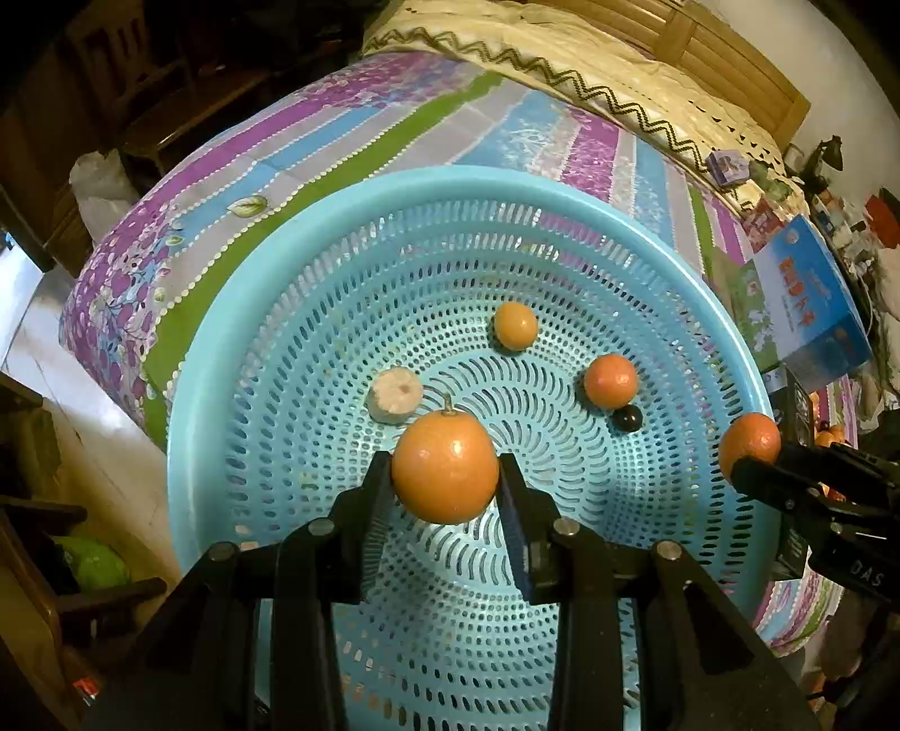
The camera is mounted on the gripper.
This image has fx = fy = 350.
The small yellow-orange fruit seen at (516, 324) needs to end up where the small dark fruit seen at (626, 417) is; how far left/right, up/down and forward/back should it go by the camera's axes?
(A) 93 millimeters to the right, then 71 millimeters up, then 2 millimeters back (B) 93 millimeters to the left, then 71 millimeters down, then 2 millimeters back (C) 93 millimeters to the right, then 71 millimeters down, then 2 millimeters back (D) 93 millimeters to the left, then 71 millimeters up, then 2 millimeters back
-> C
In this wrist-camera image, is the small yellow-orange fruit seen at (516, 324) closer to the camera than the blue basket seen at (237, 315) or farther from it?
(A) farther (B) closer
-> A
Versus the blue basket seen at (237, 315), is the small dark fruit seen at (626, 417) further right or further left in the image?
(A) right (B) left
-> A
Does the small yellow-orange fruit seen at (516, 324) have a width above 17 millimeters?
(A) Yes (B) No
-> A
